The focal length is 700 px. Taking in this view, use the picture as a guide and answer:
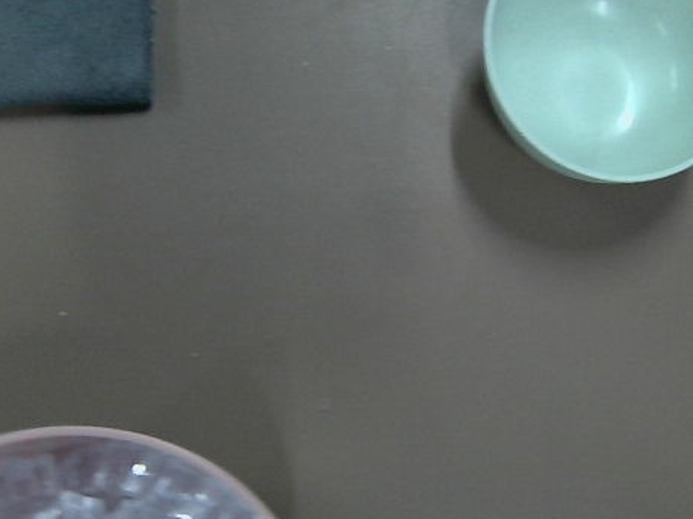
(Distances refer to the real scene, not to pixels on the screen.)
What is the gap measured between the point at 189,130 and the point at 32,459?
180mm

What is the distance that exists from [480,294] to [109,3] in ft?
0.81

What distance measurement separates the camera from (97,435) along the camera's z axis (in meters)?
0.28

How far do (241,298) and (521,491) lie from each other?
0.584ft

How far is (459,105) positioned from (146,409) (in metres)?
0.23

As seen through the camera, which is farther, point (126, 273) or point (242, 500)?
point (126, 273)

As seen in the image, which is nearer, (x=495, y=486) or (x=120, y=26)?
(x=495, y=486)

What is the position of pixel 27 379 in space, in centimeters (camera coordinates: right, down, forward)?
(-16.1, 6.1, 36.4)

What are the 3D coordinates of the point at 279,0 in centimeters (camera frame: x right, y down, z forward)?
(-3.6, -14.1, 39.2)

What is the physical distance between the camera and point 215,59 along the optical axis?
38.7 centimetres

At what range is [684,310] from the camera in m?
0.37

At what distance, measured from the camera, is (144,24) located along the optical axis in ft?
1.25

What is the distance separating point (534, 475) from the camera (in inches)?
14.05

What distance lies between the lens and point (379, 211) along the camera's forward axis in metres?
0.38

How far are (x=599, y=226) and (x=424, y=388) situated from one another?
131 mm

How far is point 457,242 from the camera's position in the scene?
374 millimetres

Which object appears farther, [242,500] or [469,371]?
[469,371]

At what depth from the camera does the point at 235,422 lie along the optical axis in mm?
361

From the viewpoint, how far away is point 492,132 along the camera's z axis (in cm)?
38.3

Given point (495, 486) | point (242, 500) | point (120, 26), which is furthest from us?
point (120, 26)

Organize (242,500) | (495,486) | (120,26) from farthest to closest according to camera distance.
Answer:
(120,26)
(495,486)
(242,500)

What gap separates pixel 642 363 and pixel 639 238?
6.9 cm

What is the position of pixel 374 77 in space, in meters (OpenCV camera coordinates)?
(0.016, -0.099, 0.387)
